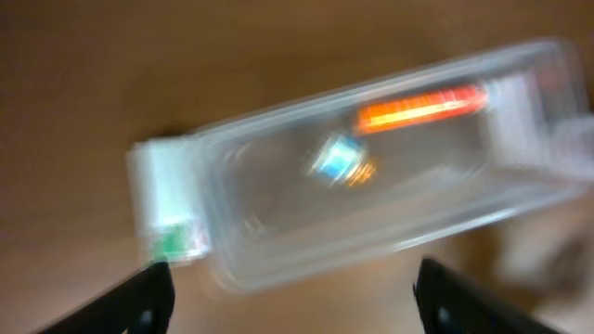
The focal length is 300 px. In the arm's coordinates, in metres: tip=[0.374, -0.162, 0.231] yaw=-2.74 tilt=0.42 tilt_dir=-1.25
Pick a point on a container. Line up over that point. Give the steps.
Container: at (359, 172)
Spot straight below the gripper: (290, 190)
Error right in the picture ≈ 0.077 m
Error up in the picture ≈ 0.020 m
Picture right, in the arm's axes = (cos(yaw), sin(yaw)) = (cos(-2.74), sin(-2.74)) = (-0.920, -0.391)
Picture up, in the arm's axes = (-sin(yaw), cos(yaw)) = (0.391, -0.920)
Move = error right * picture right + error up * picture up = 0.077 * (-0.920, -0.391) + 0.020 * (0.391, -0.920) = (-0.063, -0.049) m
Target = tip + move = (0.374, -0.162) + (-0.063, -0.049) = (0.311, -0.211) m
Length of the move = sqrt((-0.063)^2 + (-0.049)^2) = 0.080 m
Lined up to begin with (within 0.02 m)? 0.080 >= 0.02, so no
